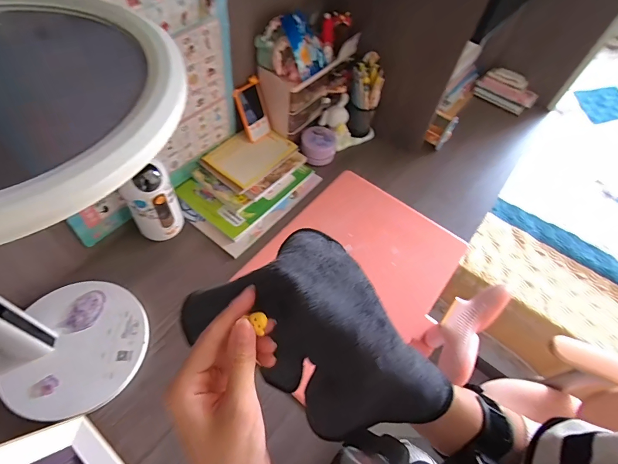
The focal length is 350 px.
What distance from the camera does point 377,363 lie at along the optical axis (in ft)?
0.784

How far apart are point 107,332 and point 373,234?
51.1cm

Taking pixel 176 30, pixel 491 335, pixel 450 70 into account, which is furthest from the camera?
pixel 491 335

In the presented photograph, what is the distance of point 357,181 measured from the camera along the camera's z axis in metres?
0.766

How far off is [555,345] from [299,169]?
64.9cm

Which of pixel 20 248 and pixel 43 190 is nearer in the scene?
pixel 43 190

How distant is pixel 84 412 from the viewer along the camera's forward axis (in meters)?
0.497

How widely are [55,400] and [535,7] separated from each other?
1428mm

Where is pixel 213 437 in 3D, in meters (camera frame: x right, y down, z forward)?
(-0.054, 0.115, 0.195)

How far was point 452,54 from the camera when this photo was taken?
0.669m

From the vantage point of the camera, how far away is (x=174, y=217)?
65.1 centimetres

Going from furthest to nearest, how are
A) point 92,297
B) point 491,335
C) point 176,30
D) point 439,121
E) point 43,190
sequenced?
point 491,335, point 439,121, point 92,297, point 176,30, point 43,190

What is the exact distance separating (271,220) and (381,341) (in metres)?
0.512

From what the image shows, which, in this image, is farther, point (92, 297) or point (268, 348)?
point (92, 297)

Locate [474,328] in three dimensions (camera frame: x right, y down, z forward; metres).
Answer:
(0.247, 0.145, 0.538)

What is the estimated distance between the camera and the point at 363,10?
74.9 centimetres

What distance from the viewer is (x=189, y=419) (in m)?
0.198

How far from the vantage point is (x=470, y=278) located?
41.03 inches

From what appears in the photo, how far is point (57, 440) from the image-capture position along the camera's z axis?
452 millimetres

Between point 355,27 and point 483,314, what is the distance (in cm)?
63.3

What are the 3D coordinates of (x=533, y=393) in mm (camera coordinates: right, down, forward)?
(513, 369, 824)

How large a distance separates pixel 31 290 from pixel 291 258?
1.840 ft

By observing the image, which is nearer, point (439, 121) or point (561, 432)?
point (561, 432)
